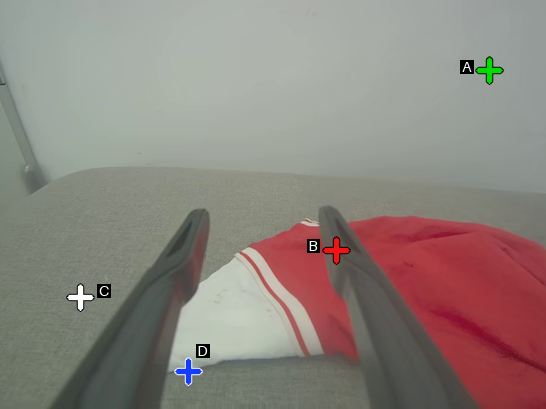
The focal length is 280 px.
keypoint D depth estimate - 19.8 cm
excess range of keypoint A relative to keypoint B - 47.1 cm
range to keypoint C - 24.1 cm
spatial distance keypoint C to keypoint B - 25.2 cm
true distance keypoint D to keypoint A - 74.5 cm
